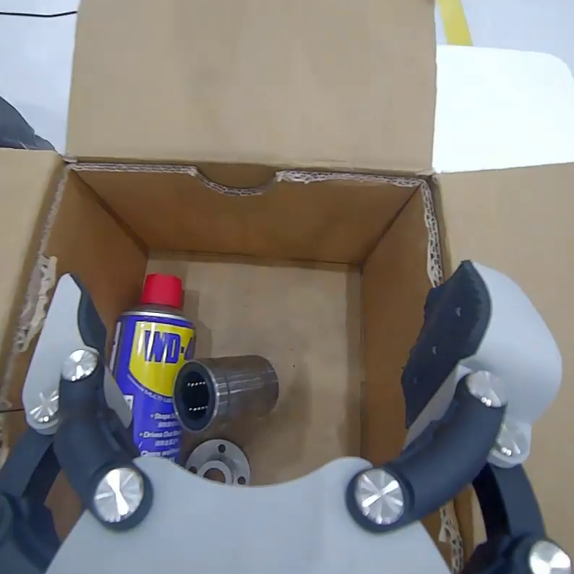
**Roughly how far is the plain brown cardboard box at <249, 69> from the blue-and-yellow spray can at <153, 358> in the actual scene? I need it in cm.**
About 21.0 cm.

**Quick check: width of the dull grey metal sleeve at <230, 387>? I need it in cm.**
About 4.6 cm.

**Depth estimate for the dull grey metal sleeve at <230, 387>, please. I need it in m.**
About 0.239 m.

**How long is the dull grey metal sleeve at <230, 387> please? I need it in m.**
About 0.084 m.

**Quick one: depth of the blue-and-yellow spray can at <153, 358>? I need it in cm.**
About 25.4 cm.

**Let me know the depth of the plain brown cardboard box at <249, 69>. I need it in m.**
About 0.207 m.

